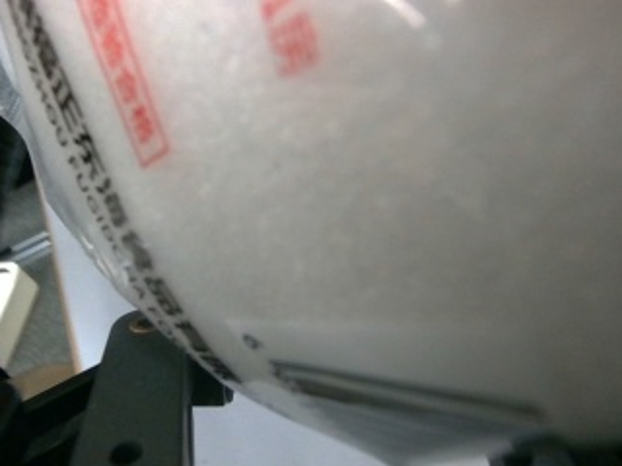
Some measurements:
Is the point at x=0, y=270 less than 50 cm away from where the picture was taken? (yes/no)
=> no
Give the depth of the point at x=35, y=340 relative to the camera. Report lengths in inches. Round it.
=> 38 in
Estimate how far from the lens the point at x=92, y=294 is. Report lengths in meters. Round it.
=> 0.21 m
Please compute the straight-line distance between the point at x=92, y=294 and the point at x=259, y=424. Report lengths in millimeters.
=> 114 mm
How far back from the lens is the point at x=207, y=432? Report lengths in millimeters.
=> 163 mm
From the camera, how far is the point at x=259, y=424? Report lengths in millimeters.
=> 162 mm
